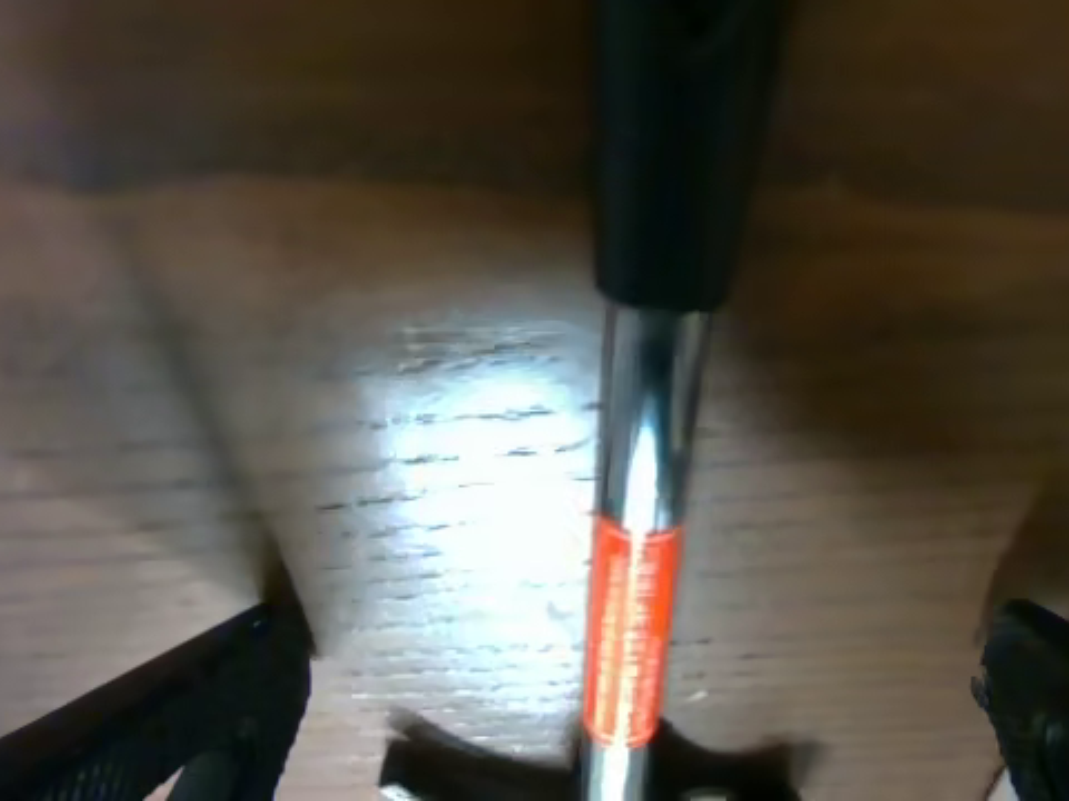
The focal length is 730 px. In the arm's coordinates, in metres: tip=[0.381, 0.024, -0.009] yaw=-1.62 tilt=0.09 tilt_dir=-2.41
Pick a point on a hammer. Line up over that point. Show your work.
Hammer: pixel (642, 555)
Going straight down, the gripper lands at: (628, 662)
Offset right in the picture ≈ 0.002 m
Offset up in the picture ≈ 0.023 m
Picture right, in the arm's axes = (cos(yaw), sin(yaw)) = (cos(-1.62), sin(-1.62)) = (-0.049, -0.999)
Picture up, in the arm's axes = (-sin(yaw), cos(yaw)) = (0.999, -0.049)
Move = offset right × picture right + offset up × picture up = 0.002 × (-0.049, -0.999) + 0.023 × (0.999, -0.049) = (0.023, -0.003) m
New position = tip + move = (0.381, 0.024) + (0.023, -0.003) = (0.404, 0.021) m
Length of the move = √(0.023² + (-0.003)²) = 0.023 m
Lined up before moving (within 0.02 m)? 0.023 ≥ 0.02, so no
